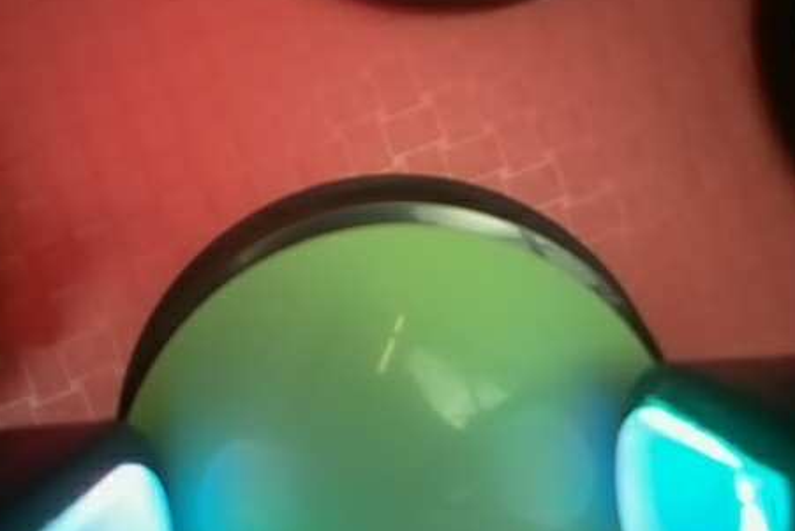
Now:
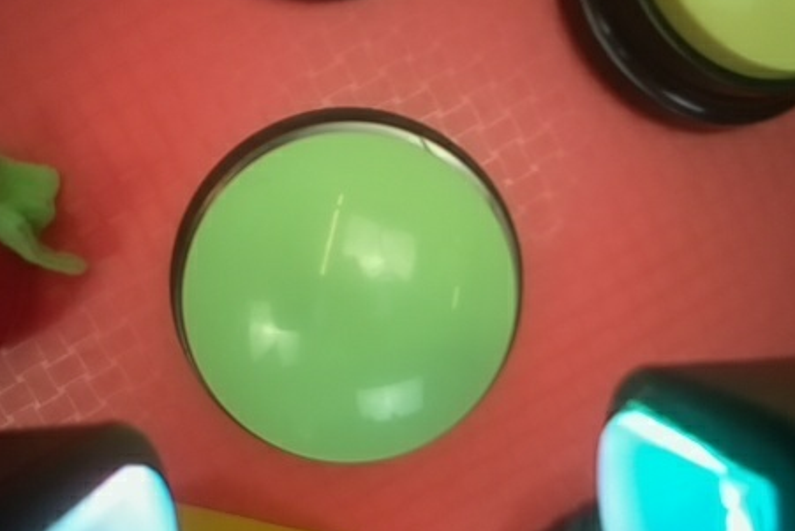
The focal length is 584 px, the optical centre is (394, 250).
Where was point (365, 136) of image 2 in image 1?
[469, 237]
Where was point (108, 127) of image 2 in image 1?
[70, 156]
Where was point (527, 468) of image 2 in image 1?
out of view
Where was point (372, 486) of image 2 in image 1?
out of view
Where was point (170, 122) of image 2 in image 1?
[161, 161]
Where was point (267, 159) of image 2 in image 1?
[291, 255]
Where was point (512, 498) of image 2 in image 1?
out of view
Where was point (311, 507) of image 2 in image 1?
out of view
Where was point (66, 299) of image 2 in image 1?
out of view
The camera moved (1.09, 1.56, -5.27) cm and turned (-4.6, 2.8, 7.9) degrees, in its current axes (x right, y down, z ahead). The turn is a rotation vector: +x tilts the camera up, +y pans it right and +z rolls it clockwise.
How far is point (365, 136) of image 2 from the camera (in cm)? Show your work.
Match in image 1: (469, 237)
Lens distortion: small
With the camera's turn undone = (469, 237) rotated by (4.6, -2.8, -7.9) degrees = (435, 182)
Disparity in x = 435 - 365 = 70 px
Pixels from centre = 435 - 394 = 41 px
Depth = (focal length * move right - pixels from centre * move ahead) / disparity = (584 * 1.09 - 41 * (-5.27)) / 70 = (636.56 - (-216.07)) / 70 = 852.63 / 70 = 12.2 cm
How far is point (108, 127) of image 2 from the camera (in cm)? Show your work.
Match in image 1: (70, 156)
Lens distortion: too large to triangulate
Estimated depth ≈ 14.5 cm
